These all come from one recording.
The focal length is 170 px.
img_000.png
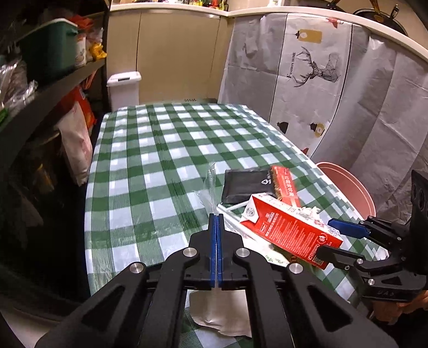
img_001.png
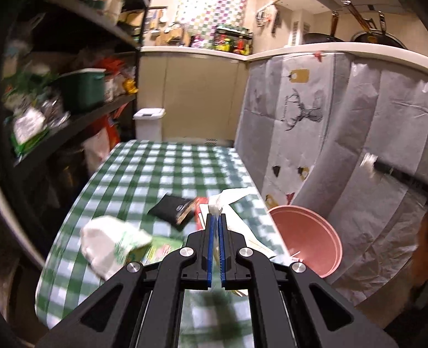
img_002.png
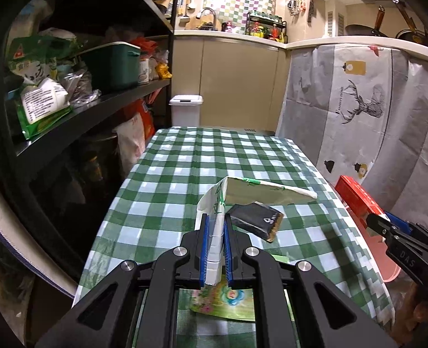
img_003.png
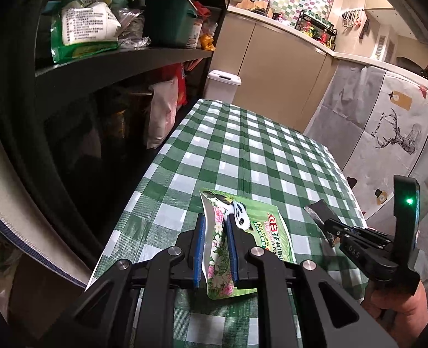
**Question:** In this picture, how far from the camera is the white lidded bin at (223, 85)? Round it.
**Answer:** ~34 inches

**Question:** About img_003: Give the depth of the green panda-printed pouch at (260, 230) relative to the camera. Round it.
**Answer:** ~6 inches

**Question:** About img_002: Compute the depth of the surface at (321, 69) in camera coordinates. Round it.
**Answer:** ~23 inches

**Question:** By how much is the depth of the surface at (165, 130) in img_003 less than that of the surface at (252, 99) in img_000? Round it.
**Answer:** 11 inches

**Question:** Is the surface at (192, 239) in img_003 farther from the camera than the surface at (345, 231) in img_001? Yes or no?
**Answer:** no

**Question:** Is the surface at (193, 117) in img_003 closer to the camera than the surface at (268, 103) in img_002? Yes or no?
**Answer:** yes

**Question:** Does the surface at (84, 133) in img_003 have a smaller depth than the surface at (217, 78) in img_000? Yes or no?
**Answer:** yes

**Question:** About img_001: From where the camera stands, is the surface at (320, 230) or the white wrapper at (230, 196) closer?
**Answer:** the white wrapper at (230, 196)

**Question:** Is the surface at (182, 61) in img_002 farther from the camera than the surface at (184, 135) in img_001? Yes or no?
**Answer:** no

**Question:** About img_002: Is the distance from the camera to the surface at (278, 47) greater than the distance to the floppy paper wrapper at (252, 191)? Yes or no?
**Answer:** yes

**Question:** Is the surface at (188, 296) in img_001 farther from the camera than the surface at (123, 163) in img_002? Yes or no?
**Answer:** no

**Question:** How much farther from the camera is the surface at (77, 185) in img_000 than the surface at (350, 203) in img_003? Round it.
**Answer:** 6 inches

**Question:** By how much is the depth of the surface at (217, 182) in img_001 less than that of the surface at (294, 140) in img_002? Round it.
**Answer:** 19 inches

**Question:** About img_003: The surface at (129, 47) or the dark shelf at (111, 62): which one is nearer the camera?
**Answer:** the dark shelf at (111, 62)

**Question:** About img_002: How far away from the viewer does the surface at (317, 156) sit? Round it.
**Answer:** ~28 inches

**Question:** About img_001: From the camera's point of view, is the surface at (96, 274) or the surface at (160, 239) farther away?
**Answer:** the surface at (160, 239)

